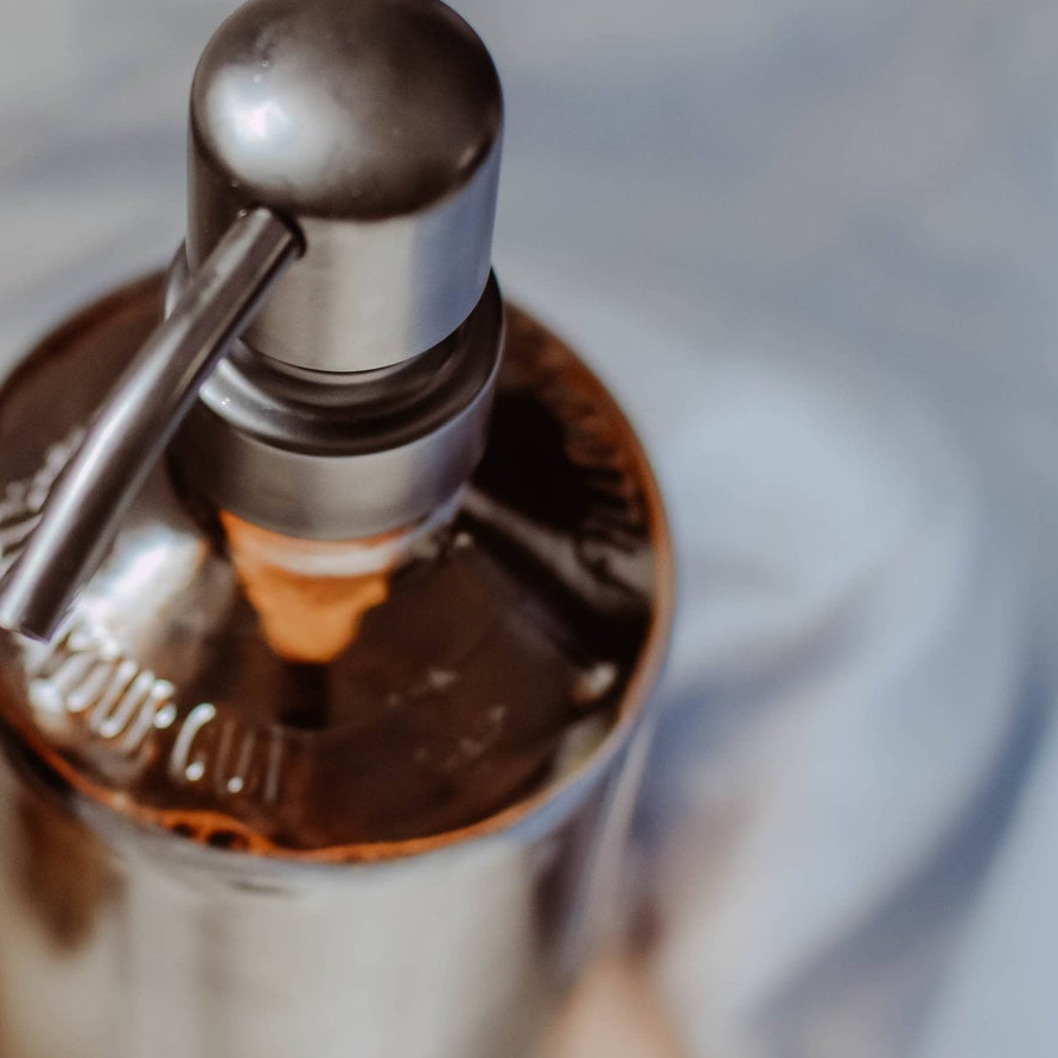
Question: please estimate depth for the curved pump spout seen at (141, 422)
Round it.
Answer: Estimated at 13 inches.

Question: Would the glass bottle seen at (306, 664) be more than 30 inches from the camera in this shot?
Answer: nope

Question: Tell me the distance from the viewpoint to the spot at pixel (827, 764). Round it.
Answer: Depth: 19 inches.

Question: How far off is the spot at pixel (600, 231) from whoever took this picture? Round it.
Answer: Close to 19 inches.

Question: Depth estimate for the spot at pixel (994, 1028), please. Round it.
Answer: 19 inches or so.

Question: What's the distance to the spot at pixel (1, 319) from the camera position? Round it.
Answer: It's roughly 19 inches from the lens.

